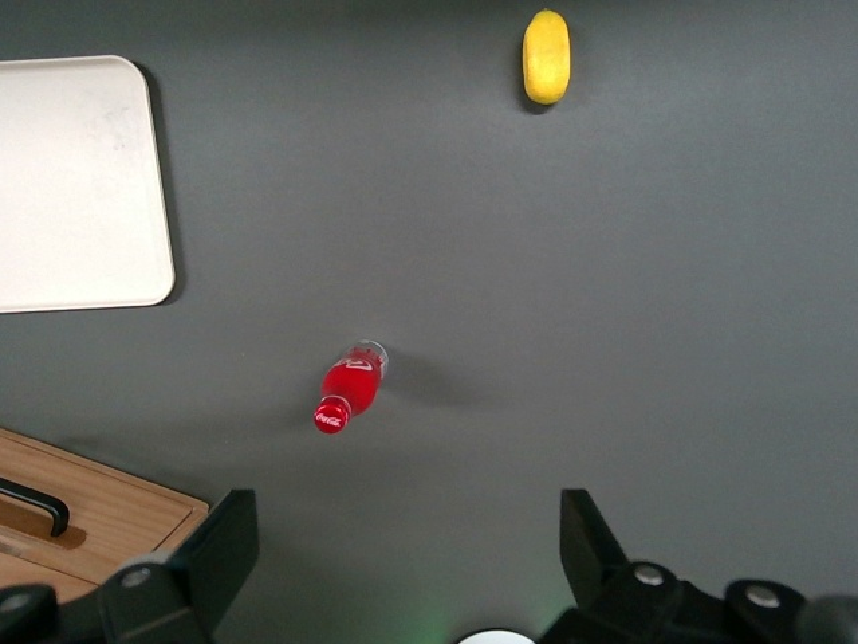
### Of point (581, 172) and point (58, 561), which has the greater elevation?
point (58, 561)

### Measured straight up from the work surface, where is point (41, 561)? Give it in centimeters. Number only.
15.8

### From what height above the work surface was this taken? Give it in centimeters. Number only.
59.7

